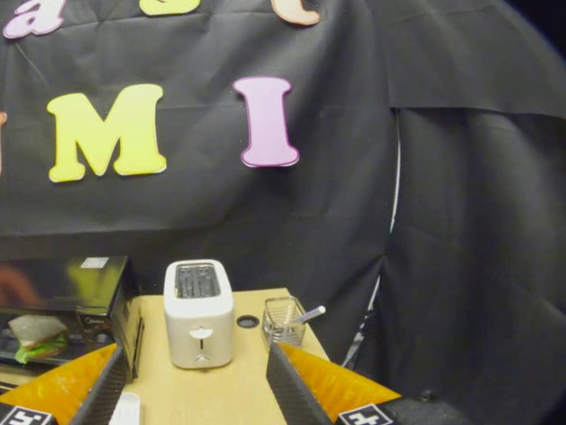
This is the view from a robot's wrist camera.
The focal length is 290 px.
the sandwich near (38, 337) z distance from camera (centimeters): 32
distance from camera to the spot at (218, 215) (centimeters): 77
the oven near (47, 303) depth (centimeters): 29
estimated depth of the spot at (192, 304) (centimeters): 42
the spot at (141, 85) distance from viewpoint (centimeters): 66
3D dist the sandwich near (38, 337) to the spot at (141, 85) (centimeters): 76
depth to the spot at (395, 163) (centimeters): 91
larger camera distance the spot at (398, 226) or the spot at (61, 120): spot at (398, 226)
